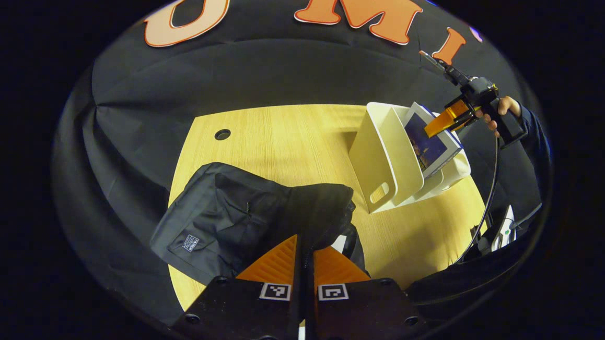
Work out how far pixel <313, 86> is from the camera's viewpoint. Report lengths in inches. 20.8in
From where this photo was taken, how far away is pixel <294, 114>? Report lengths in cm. 60.2cm
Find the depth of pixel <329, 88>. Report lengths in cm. 54.7cm
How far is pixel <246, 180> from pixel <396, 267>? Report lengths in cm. 45.5cm
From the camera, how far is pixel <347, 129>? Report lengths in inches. 22.6in
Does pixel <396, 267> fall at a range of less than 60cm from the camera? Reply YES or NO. YES
